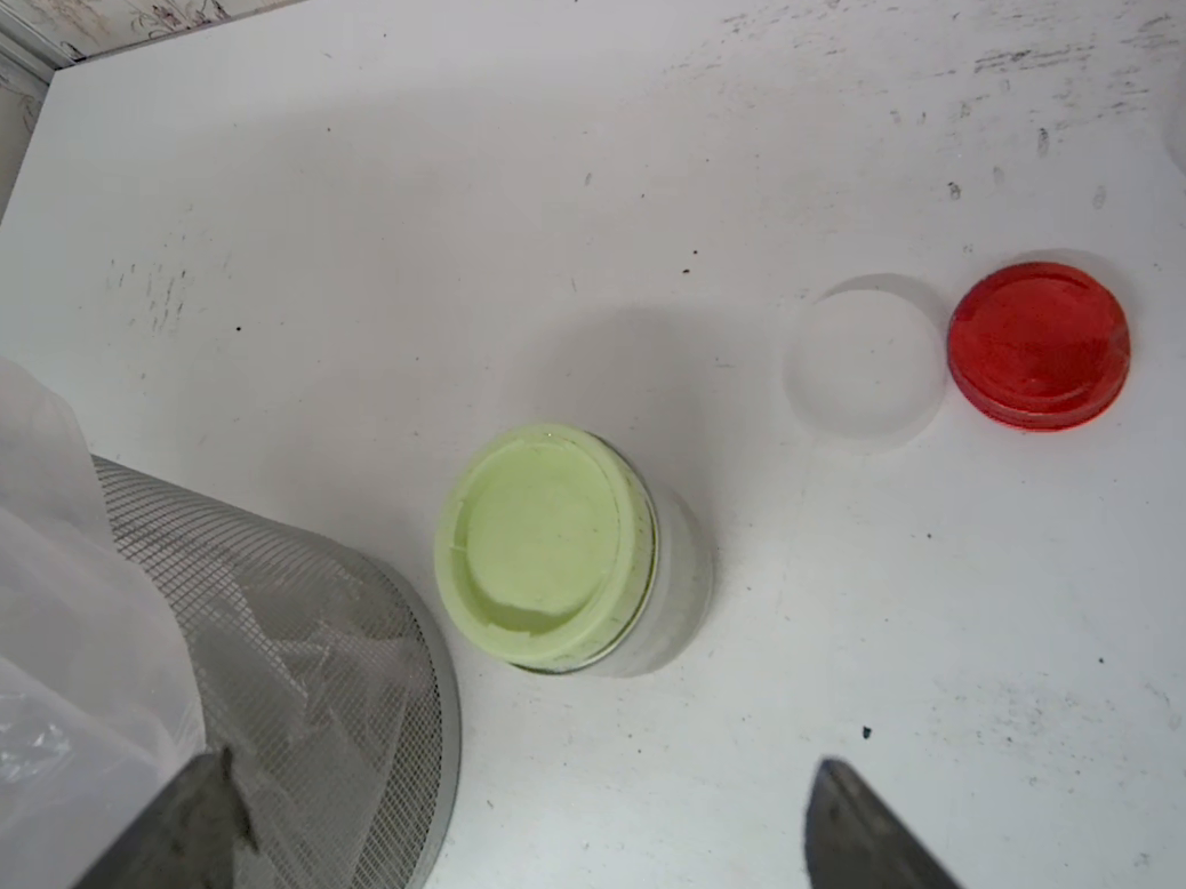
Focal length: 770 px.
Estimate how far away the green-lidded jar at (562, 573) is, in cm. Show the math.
True span ≈ 7.6 cm
Edge pixels: (500, 657), (638, 472)
Span in the image = √((638 − 500)² + (657 − 472)²) = 231 px
Distance = focal length × true span / span in the image = 770 × 7.6 / 231 = 25.3 cm
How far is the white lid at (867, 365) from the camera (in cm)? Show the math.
True span ≈ 6.4 cm
Edge pixels: (867, 289), (867, 440)
Span in the image = 440 − 289 = 151 px
Distance = focal length × true span / span in the image = 770 × 6.4 / 151 = 32.6 cm
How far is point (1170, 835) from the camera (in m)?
0.25
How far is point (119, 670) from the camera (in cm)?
18.0
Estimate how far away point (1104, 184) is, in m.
0.33
